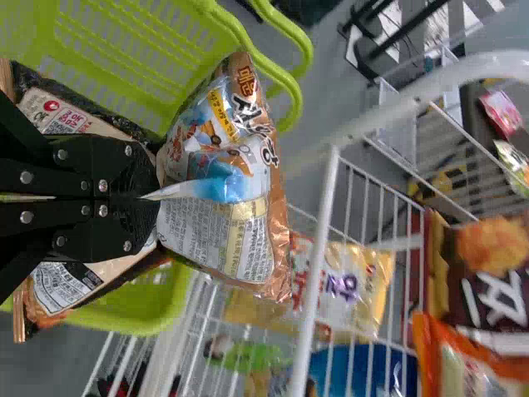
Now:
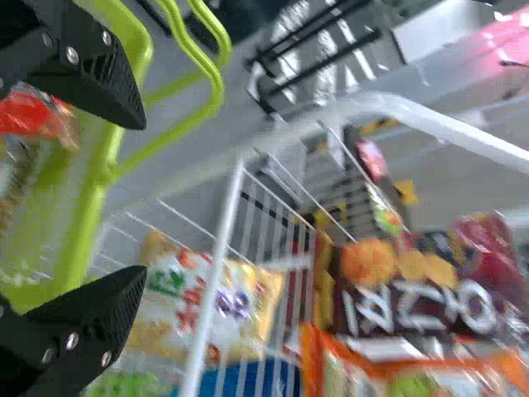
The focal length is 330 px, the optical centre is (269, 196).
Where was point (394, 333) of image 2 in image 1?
[528, 326]
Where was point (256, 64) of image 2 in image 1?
[353, 28]
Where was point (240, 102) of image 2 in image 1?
[339, 74]
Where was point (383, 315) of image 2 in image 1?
[512, 306]
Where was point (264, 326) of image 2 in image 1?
[377, 308]
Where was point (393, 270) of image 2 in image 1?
[525, 254]
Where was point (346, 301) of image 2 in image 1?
[465, 289]
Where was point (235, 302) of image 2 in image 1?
[345, 284]
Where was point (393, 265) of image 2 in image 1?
[526, 248]
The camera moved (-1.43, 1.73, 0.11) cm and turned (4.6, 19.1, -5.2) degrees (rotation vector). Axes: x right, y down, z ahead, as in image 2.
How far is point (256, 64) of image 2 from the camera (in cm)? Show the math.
Same point in image 1: (353, 28)
Lens distortion: small
With the camera's turn undone = (353, 28) rotated by (-4.6, -19.1, 5.2) degrees = (253, 68)
Disparity in y = 68 - 64 = 4 px, too small to triangulate
Estimated depth ~ 216.3 cm
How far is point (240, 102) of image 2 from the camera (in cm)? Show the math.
Same point in image 1: (339, 74)
Lens distortion: small
With the camera's turn undone = (339, 74) rotated by (-4.6, -19.1, 5.2) degrees = (237, 107)
Disparity in y = 107 - 102 = 5 px, too small to triangulate
Estimated depth ~ 194.6 cm
